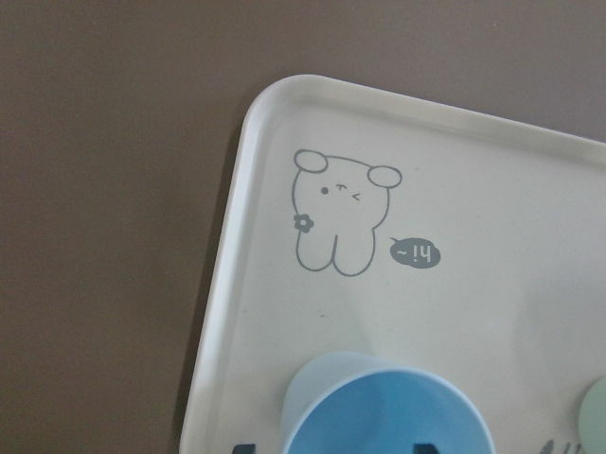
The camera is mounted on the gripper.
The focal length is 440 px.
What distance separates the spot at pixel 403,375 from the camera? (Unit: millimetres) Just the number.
232

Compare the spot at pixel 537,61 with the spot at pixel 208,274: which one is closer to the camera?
spot at pixel 208,274

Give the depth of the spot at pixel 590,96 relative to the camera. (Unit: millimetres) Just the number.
264

